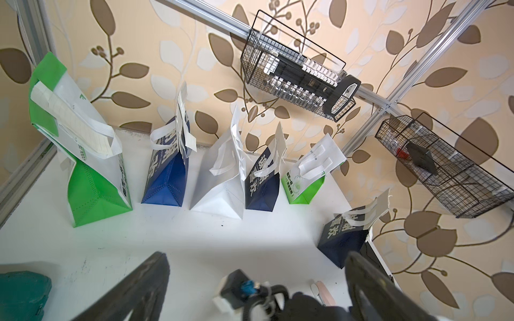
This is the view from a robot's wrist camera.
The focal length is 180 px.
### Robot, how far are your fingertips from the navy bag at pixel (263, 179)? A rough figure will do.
45 cm

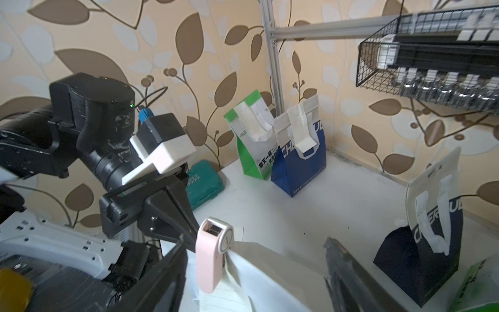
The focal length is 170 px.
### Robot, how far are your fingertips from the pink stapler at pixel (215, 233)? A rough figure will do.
10 cm

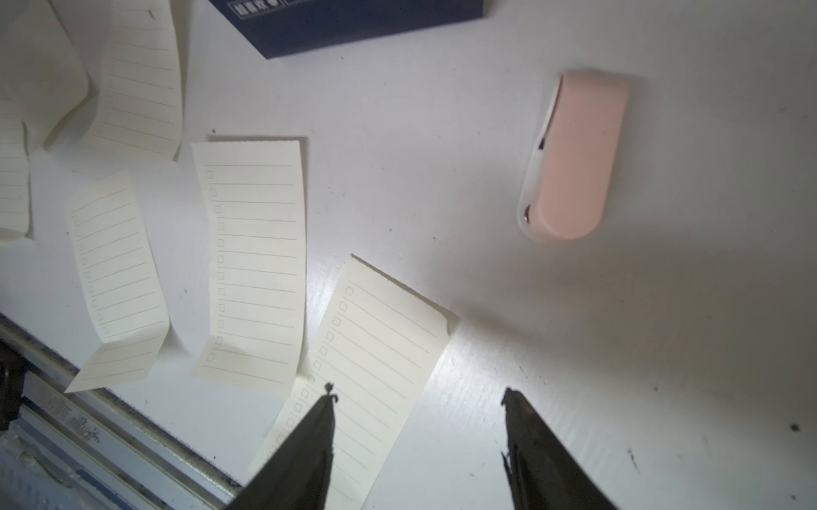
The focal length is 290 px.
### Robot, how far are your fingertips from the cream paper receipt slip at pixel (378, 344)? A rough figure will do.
7 cm

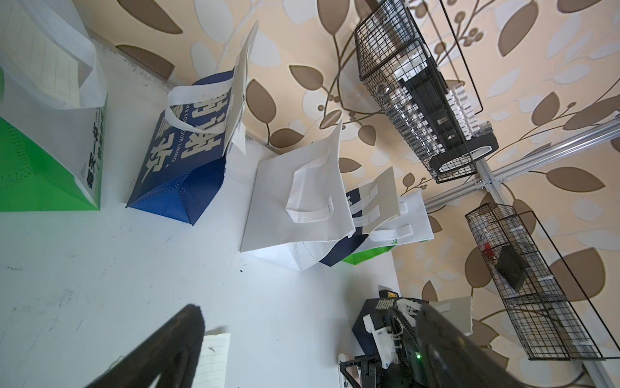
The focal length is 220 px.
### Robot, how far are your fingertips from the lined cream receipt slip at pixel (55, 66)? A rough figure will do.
32 cm

